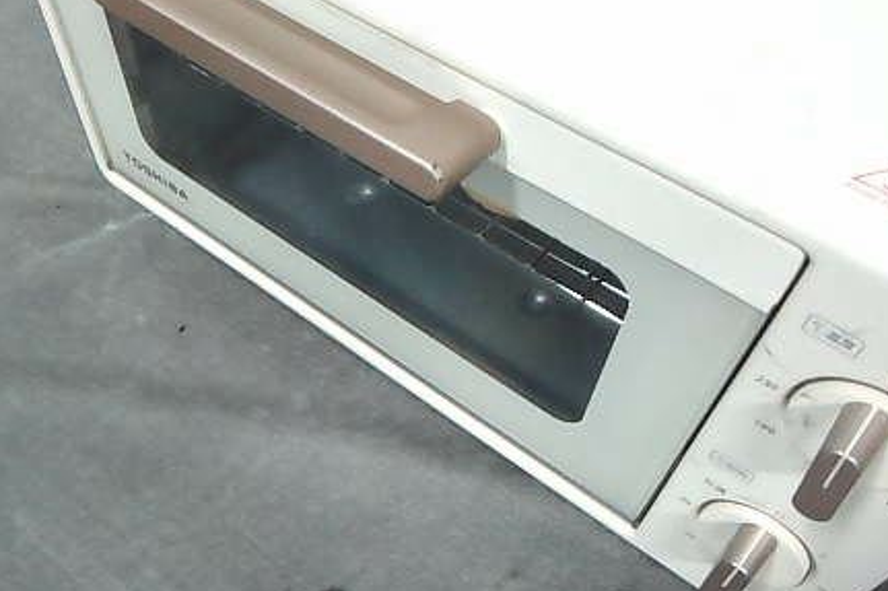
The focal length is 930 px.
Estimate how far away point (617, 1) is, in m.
0.239
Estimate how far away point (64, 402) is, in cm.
43.2
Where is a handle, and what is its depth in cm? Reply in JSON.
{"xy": [421, 141], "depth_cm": 23.9}
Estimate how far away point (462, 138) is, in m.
0.239
